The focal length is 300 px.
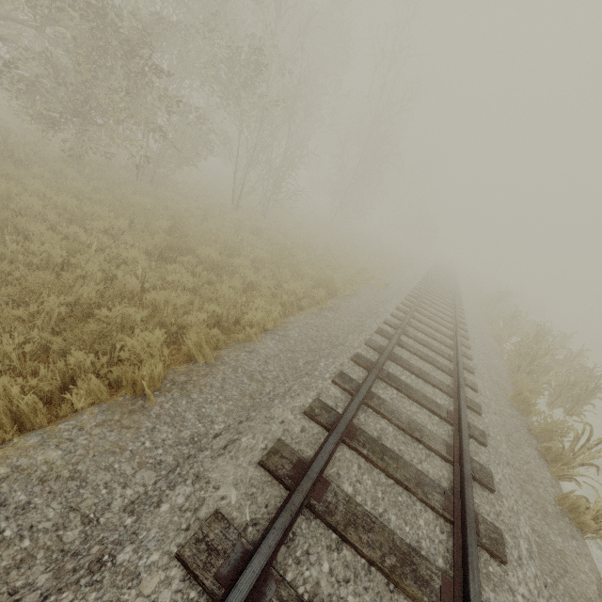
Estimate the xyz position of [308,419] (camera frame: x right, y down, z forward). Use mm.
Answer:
(88, 1475, 3760)

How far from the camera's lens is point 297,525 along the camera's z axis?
2574 millimetres

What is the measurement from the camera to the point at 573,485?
259 inches

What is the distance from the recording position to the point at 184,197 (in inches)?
566

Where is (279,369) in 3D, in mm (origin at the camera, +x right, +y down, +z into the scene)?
(-331, 1066, 4703)

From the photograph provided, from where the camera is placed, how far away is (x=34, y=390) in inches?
124

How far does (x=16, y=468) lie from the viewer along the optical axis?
2.29 m

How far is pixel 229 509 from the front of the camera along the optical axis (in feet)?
8.09

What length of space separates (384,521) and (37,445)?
10.4 feet

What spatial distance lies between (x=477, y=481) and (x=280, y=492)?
2.84 m

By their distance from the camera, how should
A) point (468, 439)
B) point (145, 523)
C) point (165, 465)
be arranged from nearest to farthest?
1. point (145, 523)
2. point (165, 465)
3. point (468, 439)

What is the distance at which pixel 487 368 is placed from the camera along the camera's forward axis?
877cm

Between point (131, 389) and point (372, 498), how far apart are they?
281 centimetres

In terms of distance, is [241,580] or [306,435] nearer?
[241,580]

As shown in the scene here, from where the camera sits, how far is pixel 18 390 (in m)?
2.93

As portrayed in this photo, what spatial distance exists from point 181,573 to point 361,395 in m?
2.84

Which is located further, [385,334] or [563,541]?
[385,334]

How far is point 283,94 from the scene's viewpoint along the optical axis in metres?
14.6

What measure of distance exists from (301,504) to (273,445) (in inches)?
24.8

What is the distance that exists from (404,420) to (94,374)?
13.8 ft

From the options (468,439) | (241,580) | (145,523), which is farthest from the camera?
(468,439)

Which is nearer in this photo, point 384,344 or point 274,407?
point 274,407

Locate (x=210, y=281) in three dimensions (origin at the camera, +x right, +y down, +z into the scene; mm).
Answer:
(-2215, -470, 7344)
